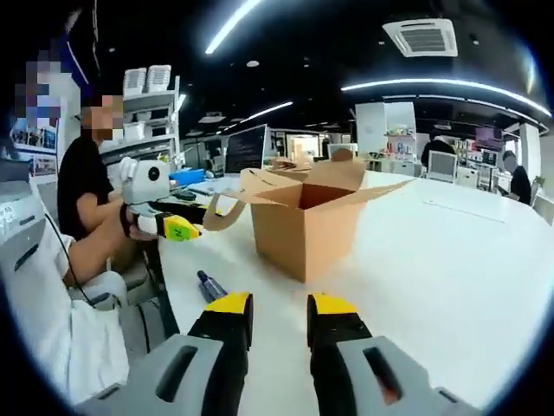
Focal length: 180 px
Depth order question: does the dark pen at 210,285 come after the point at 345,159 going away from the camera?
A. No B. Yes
A. No
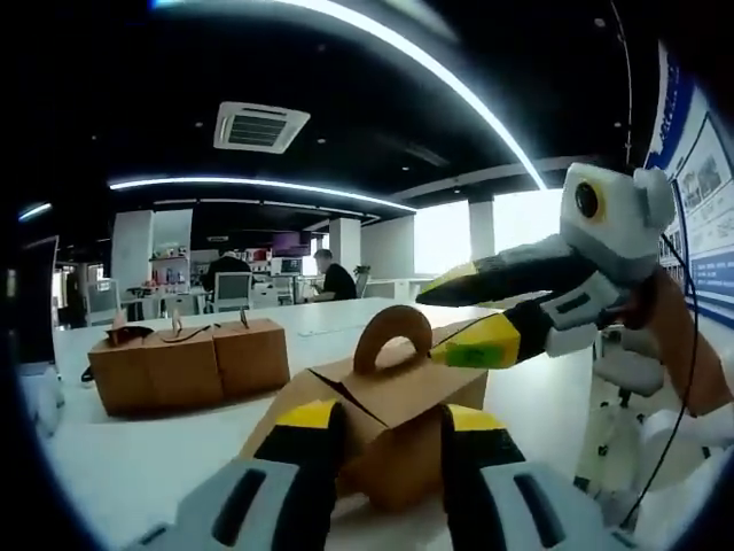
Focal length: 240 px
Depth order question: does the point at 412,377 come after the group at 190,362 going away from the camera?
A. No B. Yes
A. No
